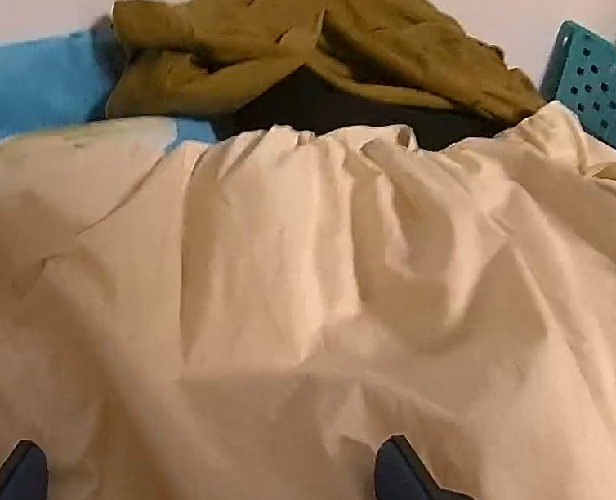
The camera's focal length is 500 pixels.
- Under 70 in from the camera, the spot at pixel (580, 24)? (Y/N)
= Y
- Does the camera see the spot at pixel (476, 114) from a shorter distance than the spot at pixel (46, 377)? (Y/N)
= N
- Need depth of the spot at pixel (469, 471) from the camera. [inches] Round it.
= 4
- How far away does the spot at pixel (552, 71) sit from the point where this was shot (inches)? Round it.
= 33
